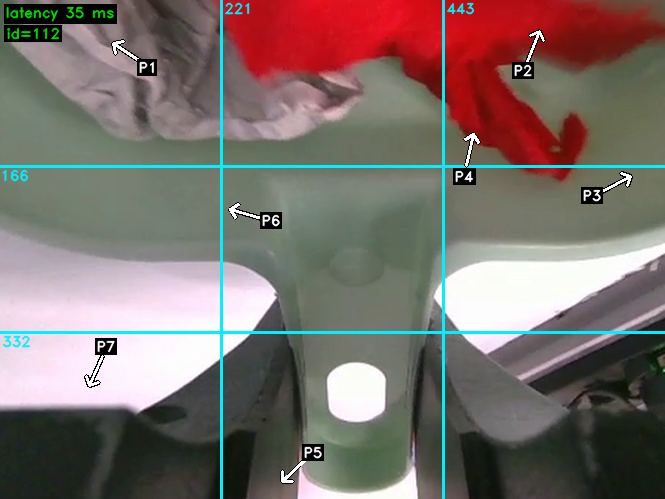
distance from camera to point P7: 26.5 cm.
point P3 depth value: 9.0 cm.
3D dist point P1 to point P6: 3.2 cm.
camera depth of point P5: 9.0 cm.
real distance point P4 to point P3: 2.7 cm.
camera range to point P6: 10.2 cm.
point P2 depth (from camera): 9.3 cm.
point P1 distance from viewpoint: 8.6 cm.
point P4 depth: 10.1 cm.
